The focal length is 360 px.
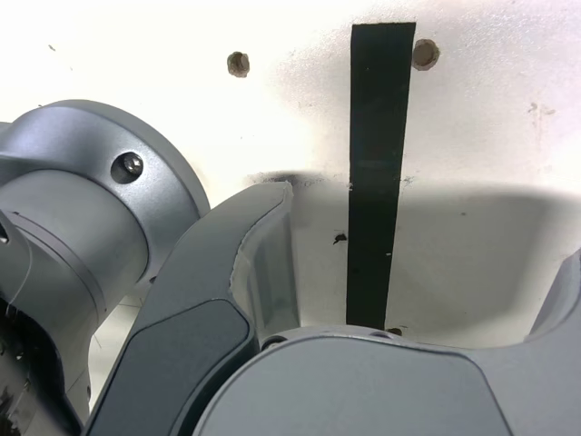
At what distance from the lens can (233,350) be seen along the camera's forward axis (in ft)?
0.215

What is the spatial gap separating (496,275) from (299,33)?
0.423ft

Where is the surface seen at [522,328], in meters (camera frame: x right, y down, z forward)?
(0.112, 0.052, 0.167)

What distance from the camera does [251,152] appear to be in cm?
14.7

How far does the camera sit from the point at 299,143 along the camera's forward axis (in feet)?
0.461

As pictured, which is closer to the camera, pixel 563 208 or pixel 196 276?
pixel 196 276

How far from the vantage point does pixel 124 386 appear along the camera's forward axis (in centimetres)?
6.2

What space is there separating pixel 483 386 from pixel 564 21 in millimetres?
110

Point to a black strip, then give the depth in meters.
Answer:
[380, 173], 0.140 meters

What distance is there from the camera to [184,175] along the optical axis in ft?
0.503

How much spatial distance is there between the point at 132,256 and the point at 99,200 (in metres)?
0.026

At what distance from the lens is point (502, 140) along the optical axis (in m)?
0.124

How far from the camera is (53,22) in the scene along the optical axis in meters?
0.135

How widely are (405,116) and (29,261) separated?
13.2cm

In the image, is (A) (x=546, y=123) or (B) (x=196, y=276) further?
(A) (x=546, y=123)

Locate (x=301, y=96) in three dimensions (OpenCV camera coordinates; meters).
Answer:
(0.005, -0.045, 0.131)

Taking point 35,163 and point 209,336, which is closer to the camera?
point 209,336

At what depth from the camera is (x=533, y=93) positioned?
11.4 cm
